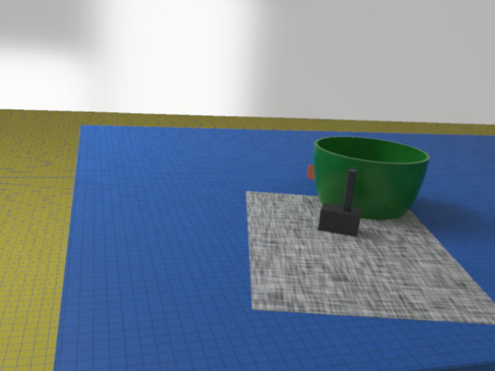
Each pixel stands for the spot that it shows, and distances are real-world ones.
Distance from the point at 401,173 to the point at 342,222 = 0.139 m
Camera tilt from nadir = 73 deg
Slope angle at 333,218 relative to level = 90 deg
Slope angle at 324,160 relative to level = 87 deg
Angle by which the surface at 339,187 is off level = 79 deg
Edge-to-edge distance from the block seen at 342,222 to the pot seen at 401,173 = 0.043 m
